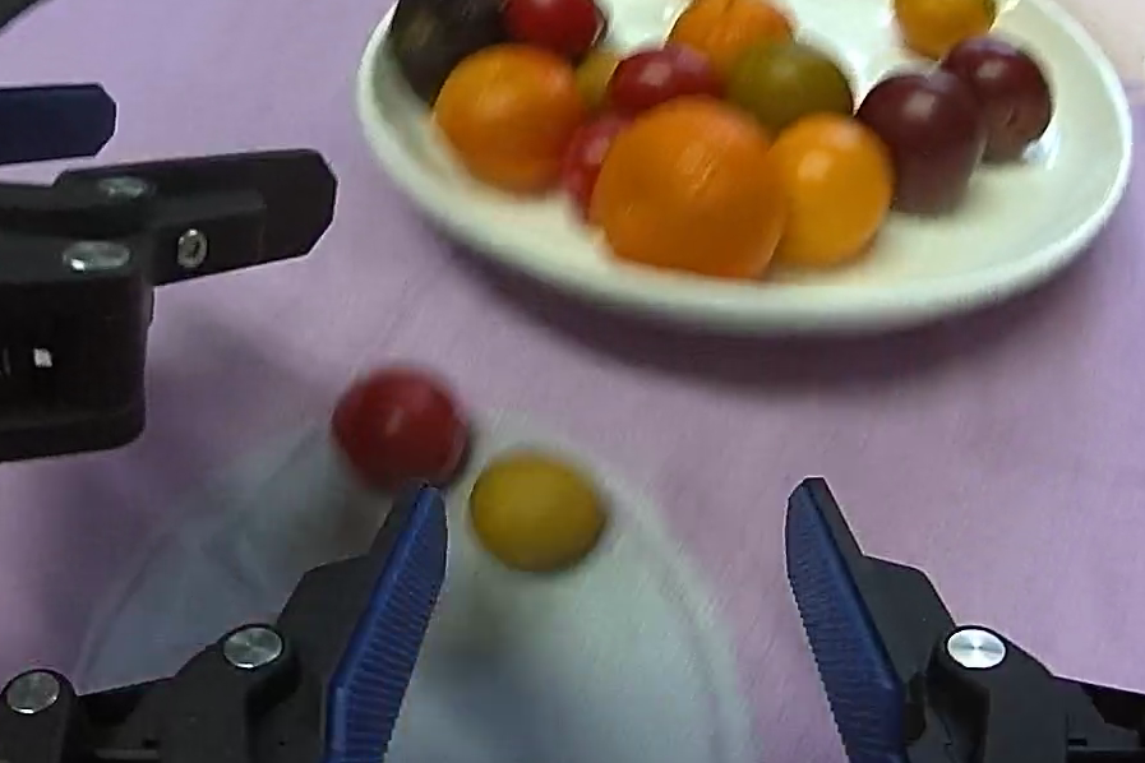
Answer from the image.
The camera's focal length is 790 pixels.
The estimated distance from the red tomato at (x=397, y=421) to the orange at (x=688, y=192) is 80mm.
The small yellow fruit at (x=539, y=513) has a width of 28mm.
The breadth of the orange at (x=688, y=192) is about 42mm.
